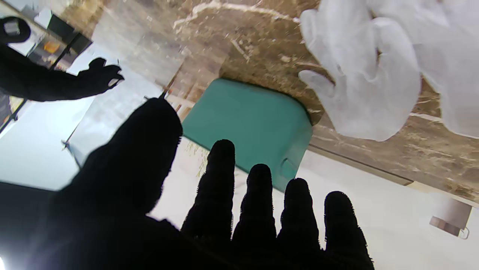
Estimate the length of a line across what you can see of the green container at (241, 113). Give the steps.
Physical size ≈ 23.3 cm
Edges: (202, 96), (303, 154)
Size in the image = √((303 - 202)² + (154 - 96)²) = 116 px
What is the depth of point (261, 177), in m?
0.12
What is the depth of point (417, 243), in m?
0.43
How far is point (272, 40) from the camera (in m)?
0.24
